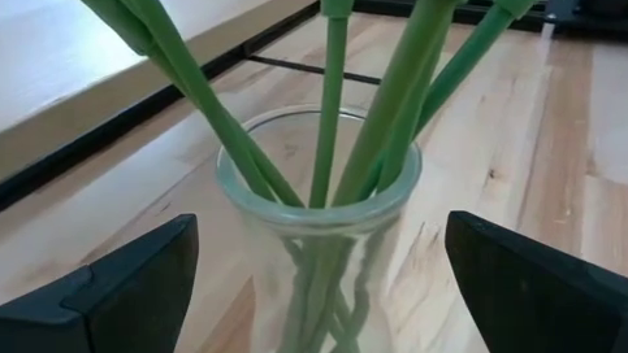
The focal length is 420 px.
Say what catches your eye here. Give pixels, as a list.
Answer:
- glass vase (316, 265)

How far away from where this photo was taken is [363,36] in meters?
0.546

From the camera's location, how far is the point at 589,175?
311mm

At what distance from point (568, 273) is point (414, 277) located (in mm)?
175

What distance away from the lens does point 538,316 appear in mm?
77

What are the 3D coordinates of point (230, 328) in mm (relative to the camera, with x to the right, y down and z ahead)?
(-44, 79, 220)

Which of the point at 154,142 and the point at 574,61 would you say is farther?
the point at 574,61

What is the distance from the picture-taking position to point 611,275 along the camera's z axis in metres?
0.074

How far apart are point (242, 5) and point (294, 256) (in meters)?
0.129

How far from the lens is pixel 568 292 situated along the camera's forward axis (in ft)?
0.230

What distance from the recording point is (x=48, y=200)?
304 millimetres

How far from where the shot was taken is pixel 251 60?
502 mm

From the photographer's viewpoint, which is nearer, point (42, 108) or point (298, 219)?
point (298, 219)

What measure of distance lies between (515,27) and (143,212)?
19.90 inches

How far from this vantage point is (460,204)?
291mm

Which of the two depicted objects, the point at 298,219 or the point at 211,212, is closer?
the point at 298,219

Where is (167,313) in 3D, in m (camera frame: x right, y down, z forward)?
(-0.030, 0.028, 0.085)

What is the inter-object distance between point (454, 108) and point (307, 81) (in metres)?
0.152
